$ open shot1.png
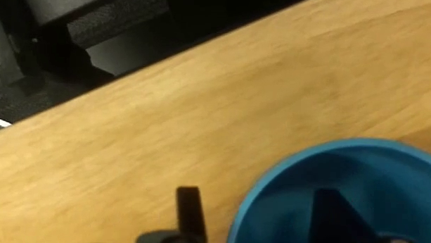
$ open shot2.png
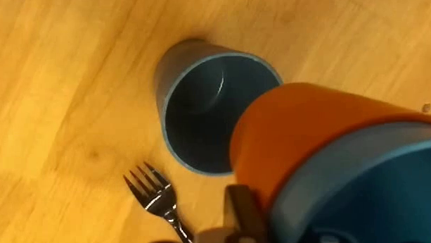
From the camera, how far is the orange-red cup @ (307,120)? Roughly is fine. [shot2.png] 17 centimetres
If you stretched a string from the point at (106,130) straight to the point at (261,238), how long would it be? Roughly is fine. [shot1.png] 9 centimetres
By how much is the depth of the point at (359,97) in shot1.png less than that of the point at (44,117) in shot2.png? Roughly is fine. 12 centimetres
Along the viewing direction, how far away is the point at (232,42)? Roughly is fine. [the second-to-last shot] 24 centimetres
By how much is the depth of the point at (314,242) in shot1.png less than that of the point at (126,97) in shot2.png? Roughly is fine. 20 centimetres
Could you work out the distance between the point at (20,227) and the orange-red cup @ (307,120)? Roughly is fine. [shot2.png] 28 centimetres
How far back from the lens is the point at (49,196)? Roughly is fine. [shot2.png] 38 centimetres
